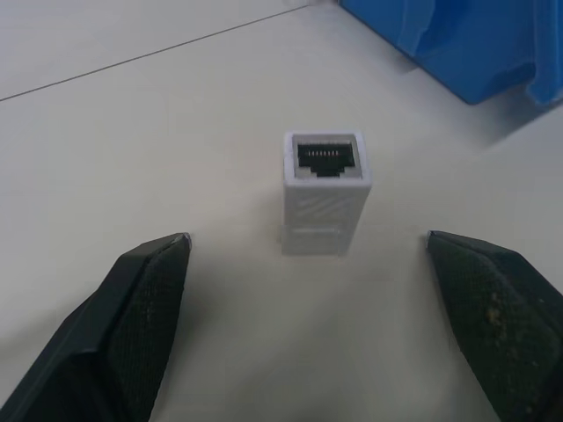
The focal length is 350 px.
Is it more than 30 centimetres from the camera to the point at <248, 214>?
no
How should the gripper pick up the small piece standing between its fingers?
Gently, by its opposite sides.
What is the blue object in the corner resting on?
The blue object is resting on a pale, smooth tabletop.
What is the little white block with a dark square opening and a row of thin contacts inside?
It looks like a network cable coupler with an Ethernet-style socket.
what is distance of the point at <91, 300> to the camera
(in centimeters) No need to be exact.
6 centimetres
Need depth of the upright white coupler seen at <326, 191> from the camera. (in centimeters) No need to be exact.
8 centimetres
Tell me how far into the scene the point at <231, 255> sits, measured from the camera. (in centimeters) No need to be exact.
10 centimetres
